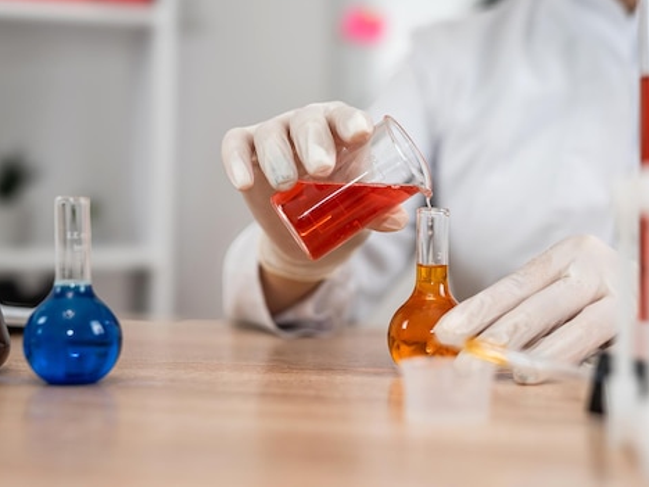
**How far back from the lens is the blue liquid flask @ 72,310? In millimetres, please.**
929

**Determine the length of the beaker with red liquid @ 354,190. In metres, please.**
0.10

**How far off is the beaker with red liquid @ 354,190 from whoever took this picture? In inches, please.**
38

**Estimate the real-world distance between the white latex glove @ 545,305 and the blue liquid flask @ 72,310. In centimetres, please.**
30

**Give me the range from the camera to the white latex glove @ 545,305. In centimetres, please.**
99

